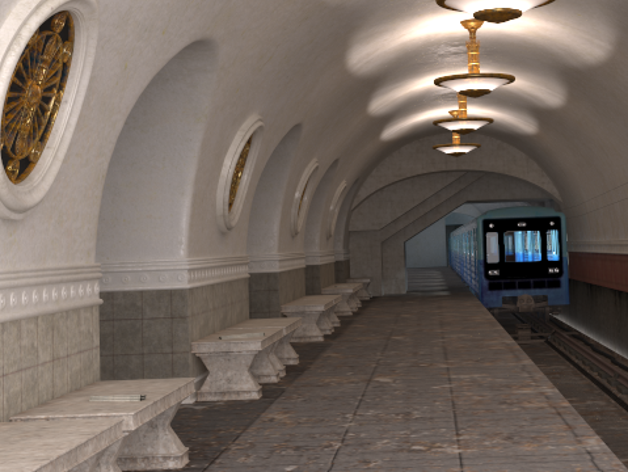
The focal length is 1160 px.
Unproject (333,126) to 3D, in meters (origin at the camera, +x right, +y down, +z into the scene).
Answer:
(0.29, -1.64, 17.39)

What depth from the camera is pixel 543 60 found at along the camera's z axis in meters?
16.2

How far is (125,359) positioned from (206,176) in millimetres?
1752

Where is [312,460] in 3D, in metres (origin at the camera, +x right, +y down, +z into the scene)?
(0.00, 1.35, 7.13)

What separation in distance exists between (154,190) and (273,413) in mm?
2263

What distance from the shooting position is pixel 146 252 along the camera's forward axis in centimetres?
1024

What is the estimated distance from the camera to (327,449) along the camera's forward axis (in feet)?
24.7

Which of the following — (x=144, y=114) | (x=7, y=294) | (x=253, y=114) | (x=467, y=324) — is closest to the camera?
(x=7, y=294)

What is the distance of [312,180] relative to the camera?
18.2 m

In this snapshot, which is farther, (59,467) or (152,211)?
(152,211)

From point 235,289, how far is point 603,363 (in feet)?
29.8

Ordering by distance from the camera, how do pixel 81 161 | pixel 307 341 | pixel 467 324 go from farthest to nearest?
pixel 467 324 → pixel 307 341 → pixel 81 161

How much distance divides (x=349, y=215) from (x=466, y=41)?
44.1 ft

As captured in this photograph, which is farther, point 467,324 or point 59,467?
point 467,324

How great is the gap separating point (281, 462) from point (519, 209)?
70.6 feet

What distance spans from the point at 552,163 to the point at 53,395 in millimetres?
20506

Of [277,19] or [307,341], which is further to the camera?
[307,341]

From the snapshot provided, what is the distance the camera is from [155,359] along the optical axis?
10.2 metres

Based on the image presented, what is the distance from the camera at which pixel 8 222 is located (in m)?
5.95

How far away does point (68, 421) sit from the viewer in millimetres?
5678

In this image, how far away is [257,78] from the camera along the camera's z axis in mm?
10865

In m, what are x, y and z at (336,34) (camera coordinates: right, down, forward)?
(0.23, -2.11, 12.14)

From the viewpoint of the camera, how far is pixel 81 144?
691 centimetres
